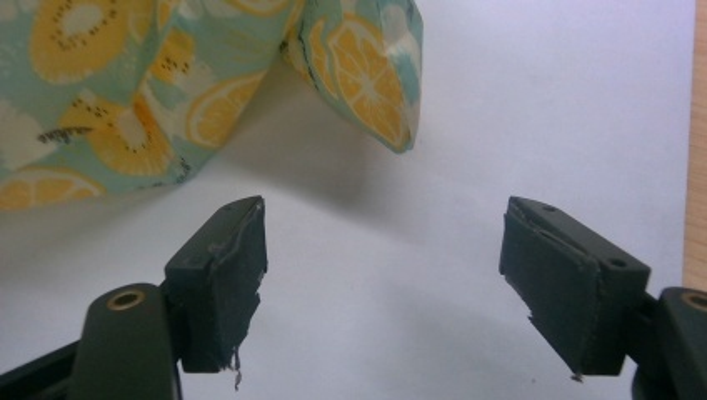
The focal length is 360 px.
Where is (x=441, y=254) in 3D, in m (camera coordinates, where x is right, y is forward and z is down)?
(0.037, 0.152, 0.023)

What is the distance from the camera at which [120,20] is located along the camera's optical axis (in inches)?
5.40

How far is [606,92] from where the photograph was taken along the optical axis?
0.624 ft

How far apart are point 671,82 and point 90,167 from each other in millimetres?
278

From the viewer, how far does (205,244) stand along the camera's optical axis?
7.3 cm

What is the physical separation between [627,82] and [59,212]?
29.9cm

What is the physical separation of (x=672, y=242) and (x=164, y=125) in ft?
0.71

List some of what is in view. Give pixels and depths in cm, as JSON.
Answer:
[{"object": "cloth", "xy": [359, 75], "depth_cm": 12.5}]

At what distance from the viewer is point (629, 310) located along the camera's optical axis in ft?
0.22

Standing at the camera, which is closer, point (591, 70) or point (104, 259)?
point (104, 259)

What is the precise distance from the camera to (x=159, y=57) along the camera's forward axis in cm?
13.8

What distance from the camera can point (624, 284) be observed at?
6.5cm

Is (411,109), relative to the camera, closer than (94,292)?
Yes

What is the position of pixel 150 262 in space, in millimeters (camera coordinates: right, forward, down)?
(-89, 159, 28)

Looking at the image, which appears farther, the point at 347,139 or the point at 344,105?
the point at 347,139

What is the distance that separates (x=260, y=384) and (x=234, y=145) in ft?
0.38

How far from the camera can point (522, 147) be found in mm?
176

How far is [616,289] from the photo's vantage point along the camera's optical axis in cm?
6.5
